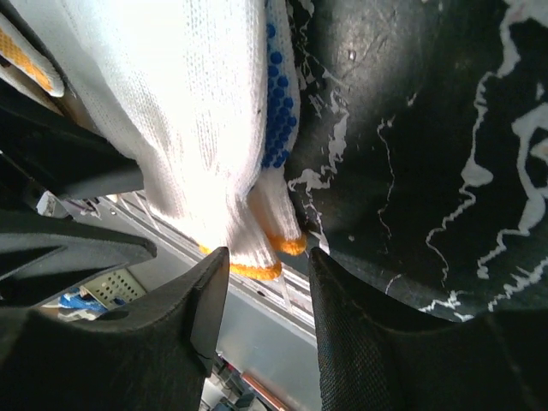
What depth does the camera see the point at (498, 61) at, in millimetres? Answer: It's roughly 65 millimetres from the lens.
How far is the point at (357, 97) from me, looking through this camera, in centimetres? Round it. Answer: 9 centimetres or so.
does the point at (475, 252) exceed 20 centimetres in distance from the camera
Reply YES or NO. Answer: NO
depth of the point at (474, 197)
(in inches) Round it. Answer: Depth: 4 inches.
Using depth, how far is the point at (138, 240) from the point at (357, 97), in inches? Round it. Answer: 4 inches or so.
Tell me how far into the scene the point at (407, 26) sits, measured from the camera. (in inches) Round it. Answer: 3 inches, roughly.
